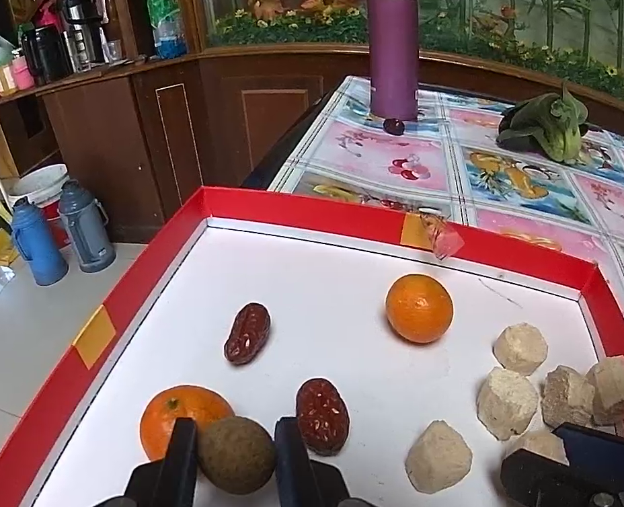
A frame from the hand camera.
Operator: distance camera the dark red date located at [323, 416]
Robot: 14.0cm.
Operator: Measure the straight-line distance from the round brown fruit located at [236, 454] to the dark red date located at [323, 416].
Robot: 5.0cm.
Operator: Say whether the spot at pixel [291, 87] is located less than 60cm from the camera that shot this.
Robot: No.
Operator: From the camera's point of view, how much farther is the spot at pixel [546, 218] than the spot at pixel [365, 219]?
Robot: 7.6cm.
